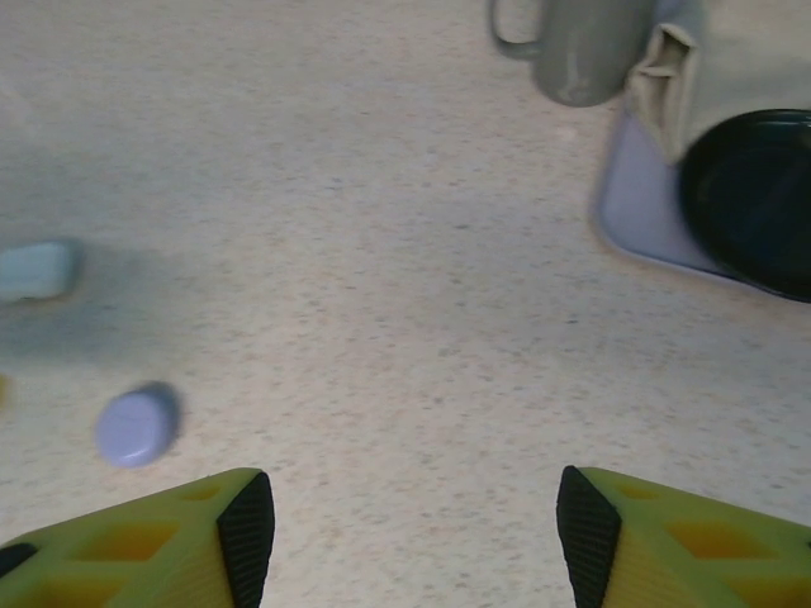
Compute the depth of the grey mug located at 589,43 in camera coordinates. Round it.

approx. 34 centimeters

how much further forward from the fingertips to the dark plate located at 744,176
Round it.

approx. 27 centimeters

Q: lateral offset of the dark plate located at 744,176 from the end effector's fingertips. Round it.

23 centimeters to the right

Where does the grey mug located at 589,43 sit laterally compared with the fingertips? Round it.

12 centimeters to the right

